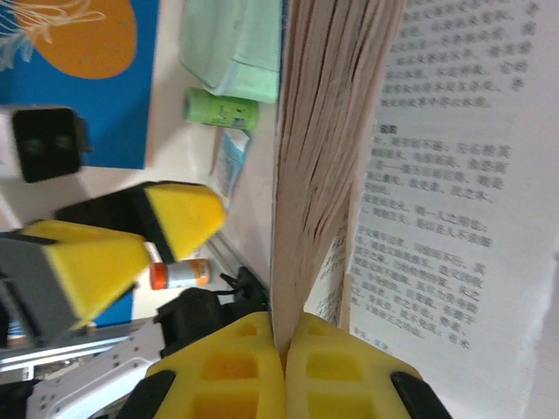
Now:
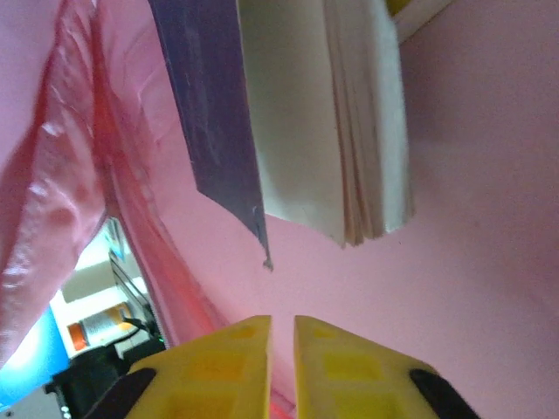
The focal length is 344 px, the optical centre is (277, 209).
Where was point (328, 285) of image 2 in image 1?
out of view
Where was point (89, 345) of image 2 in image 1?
[167, 287]
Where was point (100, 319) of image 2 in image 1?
[183, 267]
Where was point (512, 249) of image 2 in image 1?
out of view
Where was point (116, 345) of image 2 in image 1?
[219, 296]
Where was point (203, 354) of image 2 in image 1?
on the gripper
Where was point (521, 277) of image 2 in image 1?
out of view
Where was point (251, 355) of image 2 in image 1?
on the gripper
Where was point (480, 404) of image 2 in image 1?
out of view
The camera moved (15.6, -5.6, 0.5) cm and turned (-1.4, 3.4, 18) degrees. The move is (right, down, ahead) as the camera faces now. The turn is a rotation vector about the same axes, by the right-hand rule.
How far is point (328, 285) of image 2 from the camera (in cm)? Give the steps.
Same point in image 1: out of view, so can't triangulate
Depth ~ 19.5 cm
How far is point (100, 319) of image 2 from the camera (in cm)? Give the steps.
Same point in image 1: (183, 267)
Lens distortion: small
With the camera's turn undone = (183, 267) rotated by (1.4, -3.4, -18) degrees = (183, 289)
Shift in x = 183 - 100 = 83 px
Pixels from centre = 183 - 277 = -94 px
Depth = (focal length * move right - pixels from centre * move ahead) / shift = (344 * 15.6 - (-94) * 0.5) / 83 = (5366.4 - (-47)) / 83 = 5413.4 / 83 = 65.2 cm
